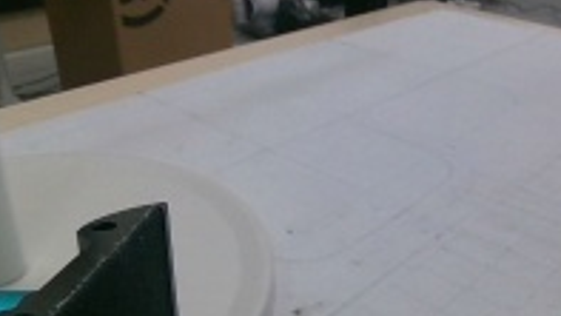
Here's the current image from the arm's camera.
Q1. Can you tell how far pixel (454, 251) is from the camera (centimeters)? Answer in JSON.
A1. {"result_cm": 28}

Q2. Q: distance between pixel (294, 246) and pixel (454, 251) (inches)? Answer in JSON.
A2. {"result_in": 3}

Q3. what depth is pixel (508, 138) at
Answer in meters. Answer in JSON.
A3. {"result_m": 0.39}

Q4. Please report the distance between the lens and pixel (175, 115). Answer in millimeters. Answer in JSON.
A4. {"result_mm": 422}

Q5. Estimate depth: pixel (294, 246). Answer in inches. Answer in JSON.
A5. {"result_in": 11}

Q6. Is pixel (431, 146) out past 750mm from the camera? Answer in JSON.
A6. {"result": false}

